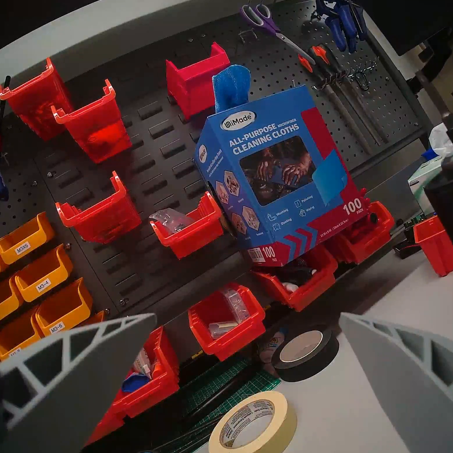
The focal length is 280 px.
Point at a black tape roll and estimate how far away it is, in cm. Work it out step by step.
Position in the image: (297, 361)
Opposite edges: (276, 372), (335, 336)
Apparent size = √((335 - 276)² + (372 - 336)²) = 69 px
Physical size ≈ 10.5 cm
Distance = focal length · physical size / apparent size = 280 · 10.5 / 69 = 42.6 cm
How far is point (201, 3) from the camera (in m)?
0.75
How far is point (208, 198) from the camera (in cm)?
45.3
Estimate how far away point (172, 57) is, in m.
0.62
